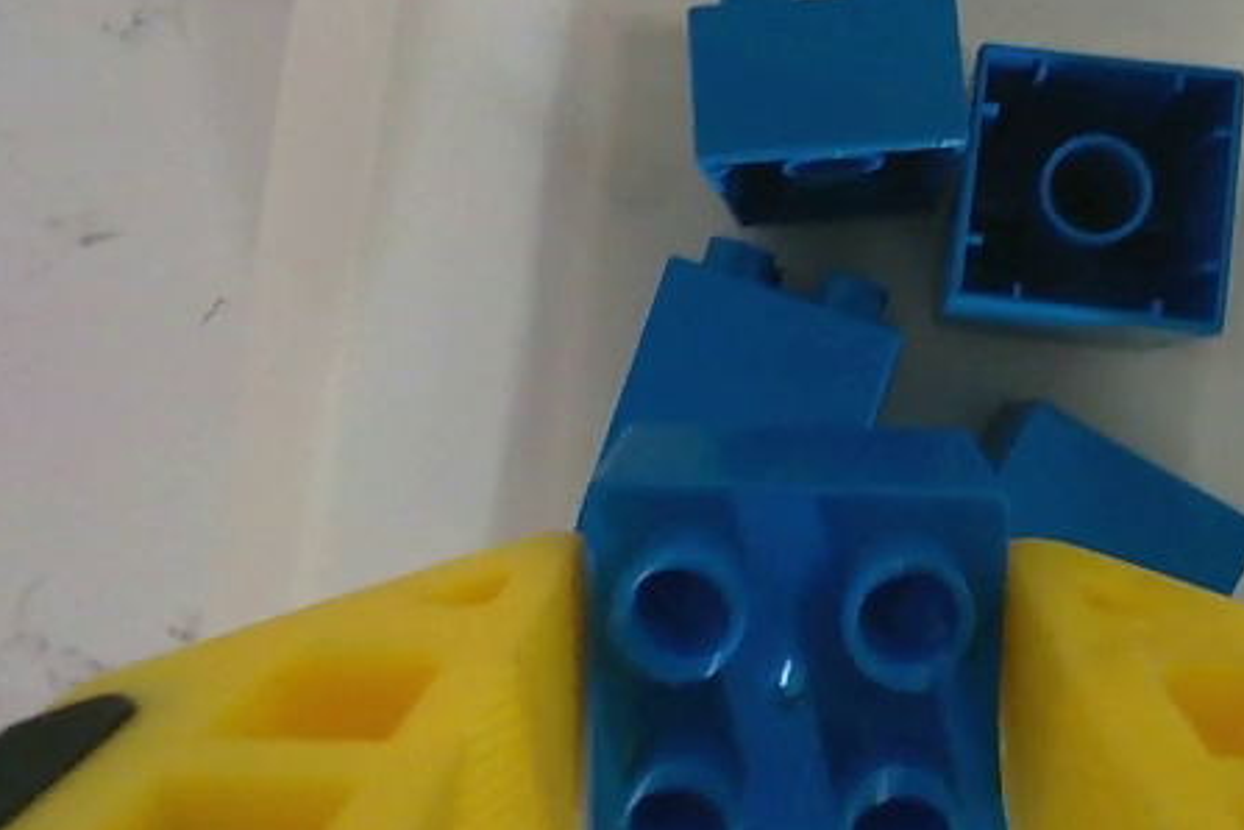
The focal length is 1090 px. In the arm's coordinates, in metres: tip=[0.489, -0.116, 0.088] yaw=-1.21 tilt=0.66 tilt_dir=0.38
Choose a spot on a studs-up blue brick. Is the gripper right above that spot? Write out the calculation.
Studs-up blue brick: pixel (794, 661)
Spot straight below the gripper: (794, 594)
Error right in the image ~ 0.001 m
Error up in the image ~ -0.003 m
Image right, in the arm's axes = (cos(yaw), sin(yaw)) = (cos(-1.21), sin(-1.21)) = (0.353, -0.936)
Image up, in the arm's axes = (-sin(yaw), cos(yaw)) = (0.936, 0.353)
Move = error right * image right + error up * image up = 0.001 * (0.353, -0.936) + (-0.003) * (0.936, 0.353) = (-0.002, -0.002) m
Goal = tip + move = (0.489, -0.116) + (-0.002, -0.002) = (0.487, -0.118) m
Length of the move = sqrt((-0.002)**2 + (-0.002)**2) = 0.003 m
Lined up (within 0.02 m)? 0.003 < 0.02, so yes
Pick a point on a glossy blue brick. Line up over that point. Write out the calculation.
Glossy blue brick: pixel (788, 719)
Spot straight below the gripper: (794, 594)
Error right in the image ~ 0.001 m
Error up in the image ~ -0.007 m
Image right, in the arm's axes = (cos(yaw), sin(yaw)) = (cos(-1.21), sin(-1.21)) = (0.353, -0.936)
Image up, in the arm's axes = (-sin(yaw), cos(yaw)) = (0.936, 0.353)
Move = error right * image right + error up * image up = 0.001 * (0.353, -0.936) + (-0.007) * (0.936, 0.353) = (-0.006, -0.003) m
Goal = tip + move = (0.489, -0.116) + (-0.006, -0.003) = (0.483, -0.119) m
Length of the move = sqrt((-0.006)**2 + (-0.003)**2) = 0.007 m
Lined up to begin with (within 0.02 m)? 0.007 < 0.02, so yes
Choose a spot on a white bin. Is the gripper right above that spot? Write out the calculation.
White bin: pixel (374, 9)
Spot straight below the gripper: (794, 594)
Error right in the image ~ -0.040 m
Error up in the image ~ 0.053 m
Image right, in the arm's axes = (cos(yaw), sin(yaw)) = (cos(-1.21), sin(-1.21)) = (0.353, -0.936)
Image up, in the arm's axes = (-sin(yaw), cos(yaw)) = (0.936, 0.353)
Move = error right * image right + error up * image up = -0.040 * (0.353, -0.936) + 0.053 * (0.936, 0.353) = (0.035, 0.056) m
Goal = tip + move = (0.489, -0.116) + (0.035, 0.056) = (0.524, -0.060) m
Length of the move = sqrt(0.035**2 + 0.056**2) = 0.066 m
Lined up (within 0.02 m)? 0.066 >= 0.02, so no
